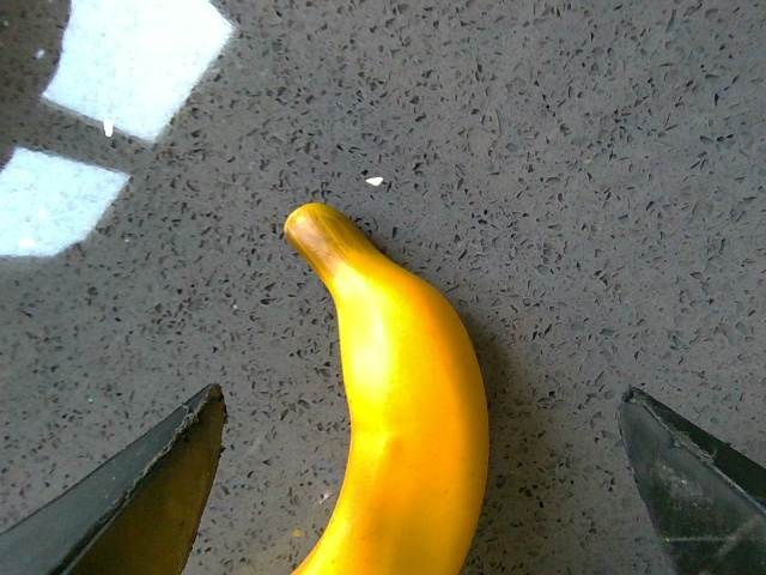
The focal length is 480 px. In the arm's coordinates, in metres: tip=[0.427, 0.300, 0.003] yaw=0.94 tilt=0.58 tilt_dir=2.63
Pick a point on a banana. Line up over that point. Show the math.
Banana: at (405, 515)
Where the gripper would land: (420, 389)
Error right in the image ~ -0.003 m
Error up in the image ~ -0.030 m
Image right, in the arm's axes = (cos(yaw), sin(yaw)) = (cos(0.94), sin(0.94)) = (0.590, 0.808)
Image up, in the arm's axes = (-sin(yaw), cos(yaw)) = (-0.808, 0.590)
Move = error right * image right + error up * image up = -0.003 * (0.590, 0.808) + (-0.030) * (-0.808, 0.590) = (0.022, -0.020) m
Goal = tip + move = (0.427, 0.300) + (0.022, -0.020) = (0.449, 0.280) m
Length of the move = sqrt(0.022**2 + (-0.020)**2) = 0.030 m
Lined up before the move (within 0.02 m)? 0.030 >= 0.02, so no
